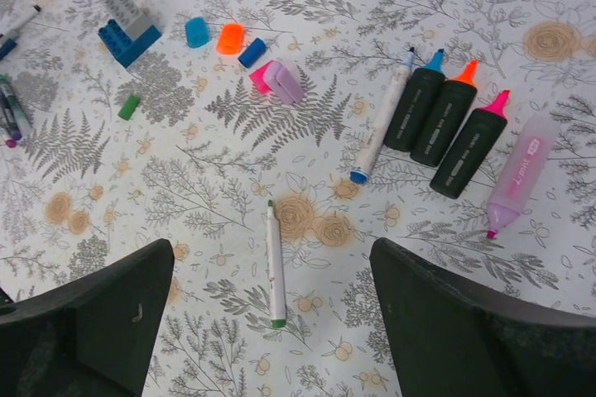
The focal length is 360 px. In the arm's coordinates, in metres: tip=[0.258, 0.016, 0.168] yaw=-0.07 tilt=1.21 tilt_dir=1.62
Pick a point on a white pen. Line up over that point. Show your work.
White pen: at (361, 171)
Going straight down, the gripper lands at: (336, 283)
Error right in the image ≈ 0.029 m
Error up in the image ≈ 0.090 m
Image right, in the arm's axes = (cos(yaw), sin(yaw)) = (cos(-0.07), sin(-0.07)) = (0.998, -0.070)
Image up, in the arm's axes = (-sin(yaw), cos(yaw)) = (0.070, 0.998)
Move = error right · image right + error up · image up = 0.029 · (0.998, -0.070) + 0.090 · (0.070, 0.998) = (0.035, 0.088) m
Goal = tip + move = (0.258, 0.016) + (0.035, 0.088) = (0.293, 0.104) m
Distance to move = √(0.035² + 0.088²) = 0.095 m
Lined up already (within 0.02 m)? 0.095 ≥ 0.02, so no
